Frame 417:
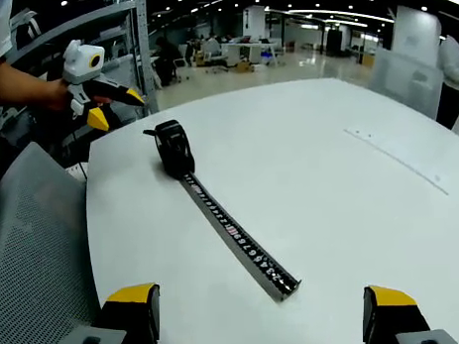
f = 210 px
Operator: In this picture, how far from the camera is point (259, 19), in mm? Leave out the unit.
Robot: 4834
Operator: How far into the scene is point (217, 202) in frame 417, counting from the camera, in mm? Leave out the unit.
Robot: 290
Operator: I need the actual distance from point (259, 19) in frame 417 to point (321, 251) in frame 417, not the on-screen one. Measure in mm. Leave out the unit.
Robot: 6470
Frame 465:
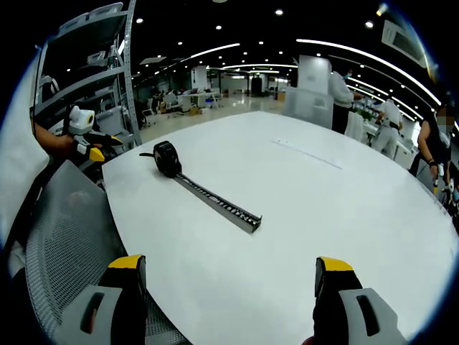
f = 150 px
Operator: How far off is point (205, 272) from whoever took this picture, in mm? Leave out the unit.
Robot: 183
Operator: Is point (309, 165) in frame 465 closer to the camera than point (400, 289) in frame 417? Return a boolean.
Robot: False
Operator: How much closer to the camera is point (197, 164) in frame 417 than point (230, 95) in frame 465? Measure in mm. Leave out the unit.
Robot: 4954
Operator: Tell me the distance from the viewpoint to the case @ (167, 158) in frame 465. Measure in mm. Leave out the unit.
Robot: 359
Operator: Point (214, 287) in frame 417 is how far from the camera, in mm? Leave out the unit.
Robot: 196
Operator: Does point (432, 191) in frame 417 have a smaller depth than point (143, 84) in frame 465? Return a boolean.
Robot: True
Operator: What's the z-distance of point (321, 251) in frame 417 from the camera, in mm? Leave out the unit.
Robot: 212
